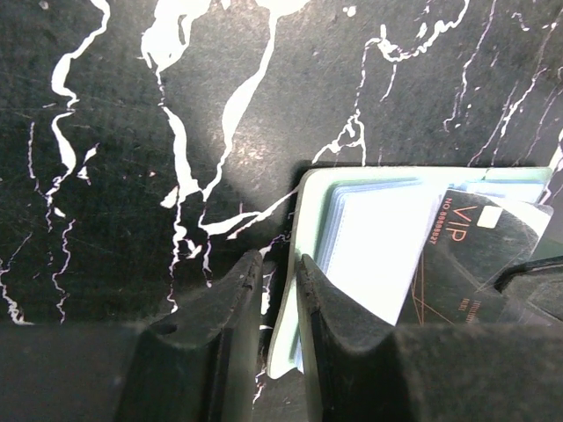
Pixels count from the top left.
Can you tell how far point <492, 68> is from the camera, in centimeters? 15.9 centimeters
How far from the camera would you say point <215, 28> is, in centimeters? 10.6 centimeters
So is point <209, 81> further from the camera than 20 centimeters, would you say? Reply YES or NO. NO
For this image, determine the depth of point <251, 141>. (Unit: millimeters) 127 millimeters
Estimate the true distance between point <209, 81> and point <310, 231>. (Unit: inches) 2.7 inches
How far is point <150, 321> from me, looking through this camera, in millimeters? 142 millimeters
